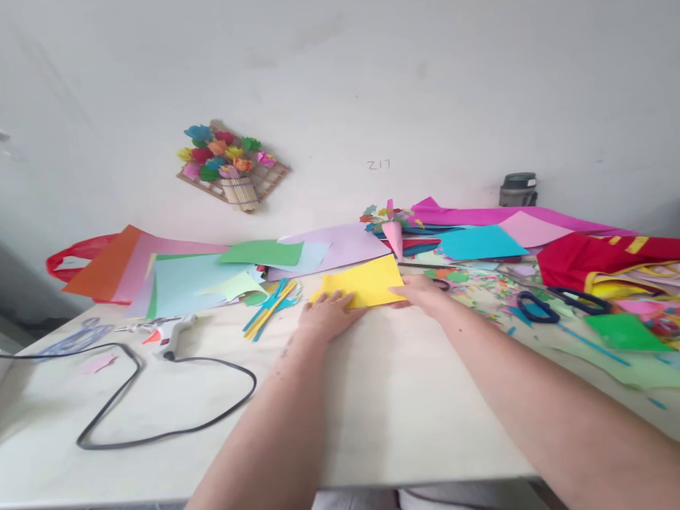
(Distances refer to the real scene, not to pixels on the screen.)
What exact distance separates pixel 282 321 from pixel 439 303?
0.855ft

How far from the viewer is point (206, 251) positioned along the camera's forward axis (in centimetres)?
67.3

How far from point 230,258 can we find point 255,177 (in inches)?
12.24

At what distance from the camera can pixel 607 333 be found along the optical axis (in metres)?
0.281

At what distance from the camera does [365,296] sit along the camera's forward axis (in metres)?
0.445

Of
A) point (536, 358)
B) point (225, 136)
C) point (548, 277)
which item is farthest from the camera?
point (225, 136)

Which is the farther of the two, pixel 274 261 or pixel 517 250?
pixel 274 261

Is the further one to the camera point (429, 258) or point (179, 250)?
point (179, 250)

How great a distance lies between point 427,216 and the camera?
2.329 feet

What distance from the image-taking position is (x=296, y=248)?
0.675 meters

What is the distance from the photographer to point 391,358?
1.019 feet

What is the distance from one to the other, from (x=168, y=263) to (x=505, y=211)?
866mm

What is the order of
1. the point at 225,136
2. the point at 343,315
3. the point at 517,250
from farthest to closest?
the point at 225,136 → the point at 517,250 → the point at 343,315

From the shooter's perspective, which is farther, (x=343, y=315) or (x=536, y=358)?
(x=343, y=315)

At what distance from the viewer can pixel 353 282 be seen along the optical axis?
1.659 ft

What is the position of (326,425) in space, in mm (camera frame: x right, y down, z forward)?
(-13, 224, 238)

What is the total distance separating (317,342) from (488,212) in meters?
0.625

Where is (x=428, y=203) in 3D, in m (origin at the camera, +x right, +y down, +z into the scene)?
(0.277, -0.215, 0.757)

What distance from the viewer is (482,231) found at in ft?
1.883

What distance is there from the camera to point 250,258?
0.648m

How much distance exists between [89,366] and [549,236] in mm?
883

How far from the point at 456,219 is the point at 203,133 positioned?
0.686 meters

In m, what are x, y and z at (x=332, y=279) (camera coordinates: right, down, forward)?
(-0.016, 0.072, 0.535)
